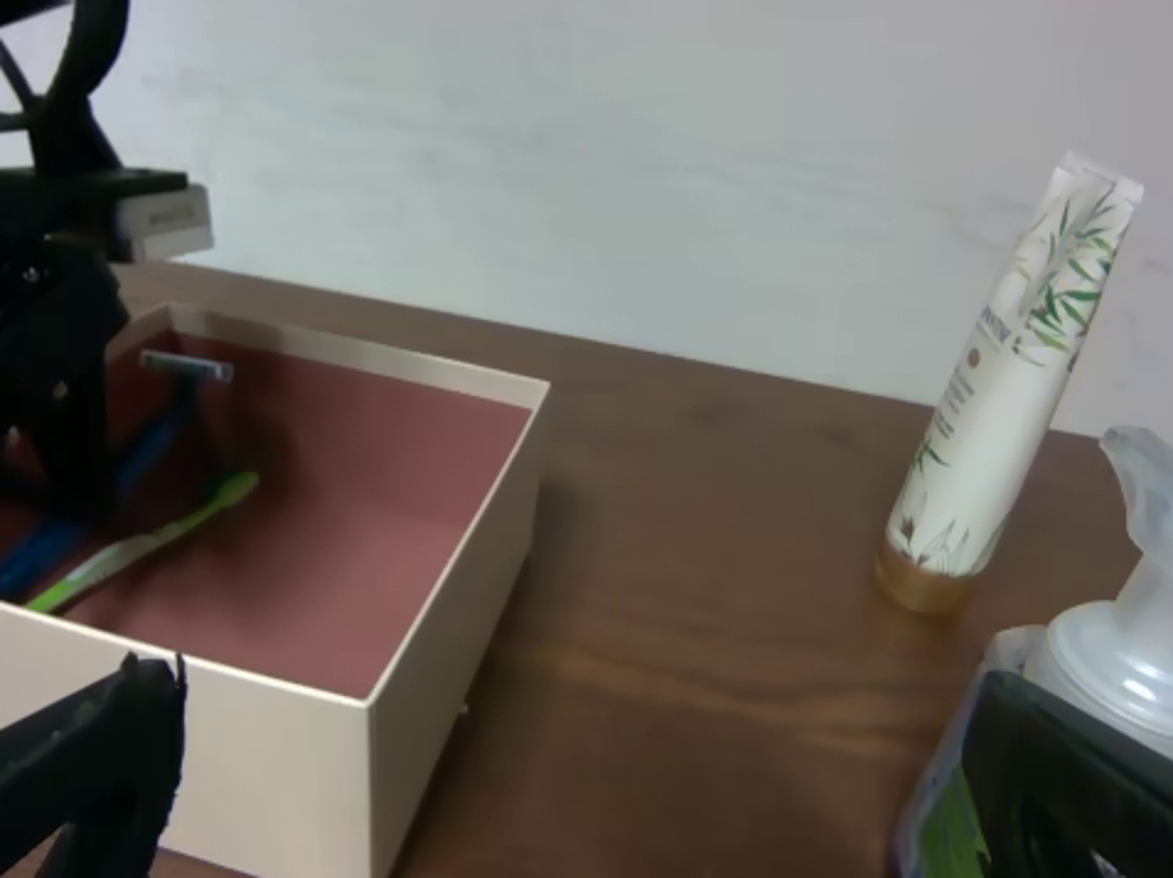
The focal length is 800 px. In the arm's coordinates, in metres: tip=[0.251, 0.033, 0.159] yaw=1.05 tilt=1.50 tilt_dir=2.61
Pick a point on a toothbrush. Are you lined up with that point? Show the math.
Toothbrush: pixel (126, 552)
Spot straight below the gripper: below the picture
Offset right in the picture ≈ -0.182 m
Offset up in the picture ≈ 0.213 m
Picture right, in the arm's axes = (cos(yaw), sin(yaw)) = (cos(1.05), sin(1.05)) = (0.498, 0.867)
Picture up, in the arm's axes = (-sin(yaw), cos(yaw)) = (-0.867, 0.498)
Move = offset right × picture right + offset up × picture up = -0.182 × (0.498, 0.867) + 0.213 × (-0.867, 0.498) = (-0.275, -0.052) m
Goal = tip + move = (0.251, 0.033) + (-0.275, -0.052) = (-0.024, -0.019) m
Distance to move = √((-0.275)² + (-0.052)²) = 0.280 m
Lined up (within 0.02 m)? 0.280 ≥ 0.02, so no
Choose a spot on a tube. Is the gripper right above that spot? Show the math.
Tube: pixel (975, 456)
Spot straight below the gripper: below the picture
Offset right in the picture ≈ 0.177 m
Offset up in the picture ≈ 0.226 m
Picture right, in the arm's axes = (cos(yaw), sin(yaw)) = (cos(1.05), sin(1.05)) = (0.498, 0.867)
Picture up, in the arm's axes = (-sin(yaw), cos(yaw)) = (-0.867, 0.498)
Move = offset right × picture right + offset up × picture up = 0.177 × (0.498, 0.867) + 0.226 × (-0.867, 0.498) = (-0.108, 0.266) m
Goal = tip + move = (0.251, 0.033) + (-0.108, 0.266) = (0.143, 0.299) m
Distance to move = √((-0.108)² + 0.266²) = 0.287 m
Lined up (within 0.02 m)? 0.287 ≥ 0.02, so no
